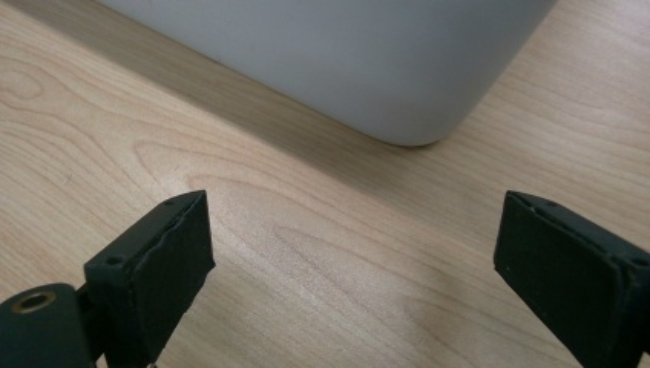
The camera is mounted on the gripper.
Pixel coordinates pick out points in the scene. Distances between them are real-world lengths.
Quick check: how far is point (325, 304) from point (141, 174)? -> 3.3 in.
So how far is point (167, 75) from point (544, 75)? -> 7.2 in.
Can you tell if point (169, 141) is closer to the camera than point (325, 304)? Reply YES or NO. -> NO.
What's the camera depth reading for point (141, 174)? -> 5.0 in.
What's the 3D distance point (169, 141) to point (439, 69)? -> 4.1 in.
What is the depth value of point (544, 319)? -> 3.0 in.
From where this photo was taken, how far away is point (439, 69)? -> 3.7 in.
